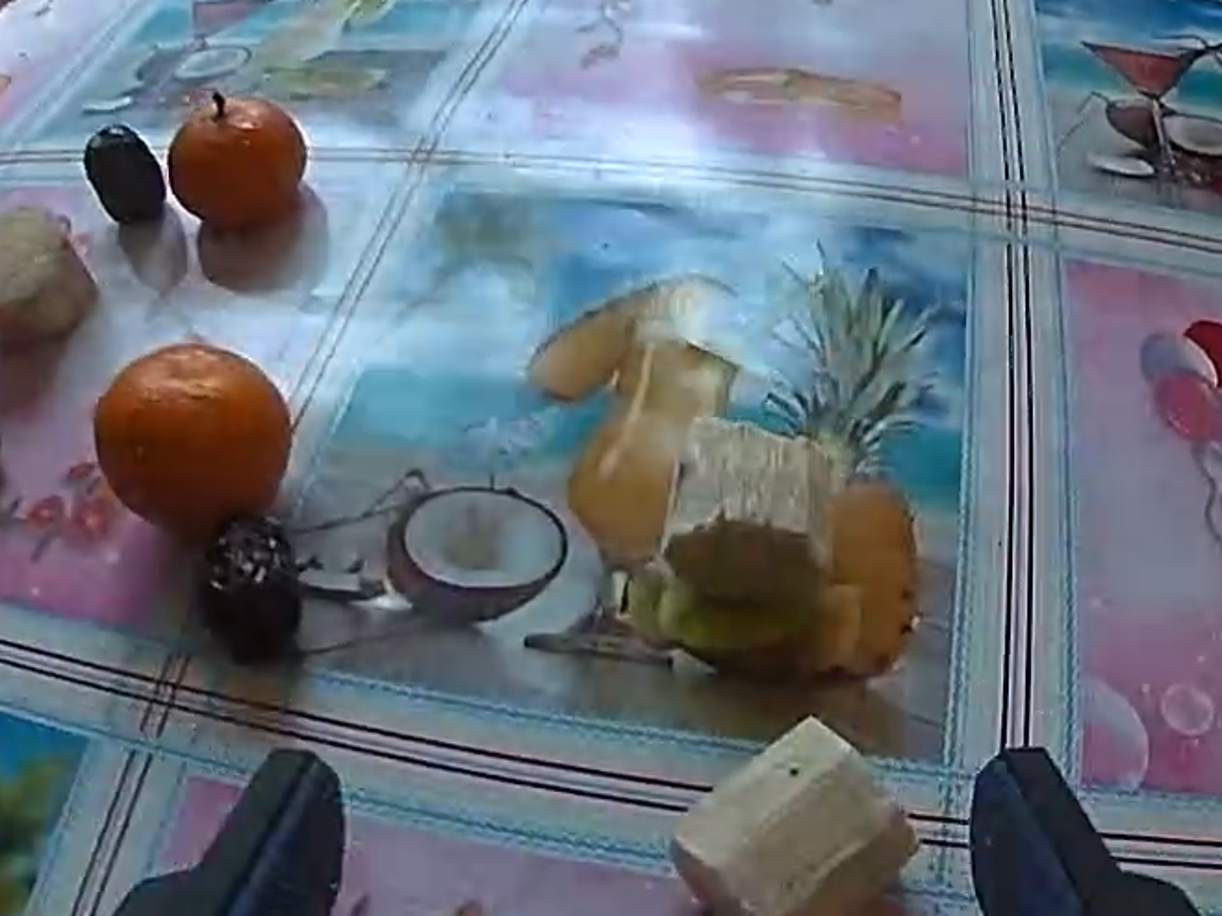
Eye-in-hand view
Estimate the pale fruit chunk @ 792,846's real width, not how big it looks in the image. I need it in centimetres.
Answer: About 2.7 cm, judging by the image.
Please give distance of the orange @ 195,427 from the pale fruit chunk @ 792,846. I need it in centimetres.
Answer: Somewhere around 12.0 cm.
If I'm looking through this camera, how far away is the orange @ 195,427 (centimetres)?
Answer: Depth: 18.5 cm.
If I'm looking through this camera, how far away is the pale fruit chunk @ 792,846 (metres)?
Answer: 0.140 m from the camera.
